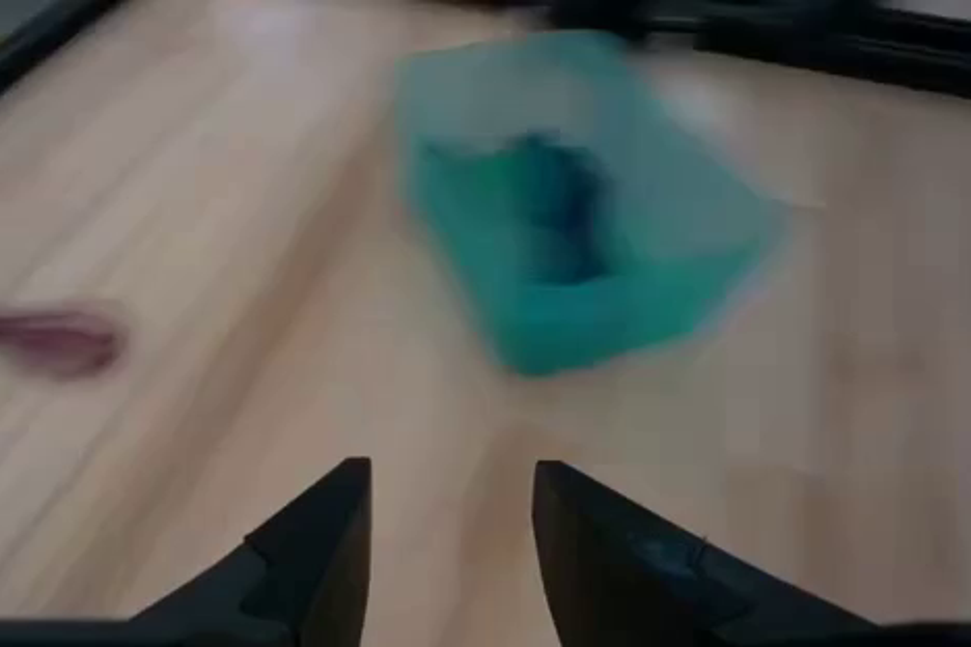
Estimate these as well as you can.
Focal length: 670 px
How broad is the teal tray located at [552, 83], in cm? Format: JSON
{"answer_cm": 13.2}
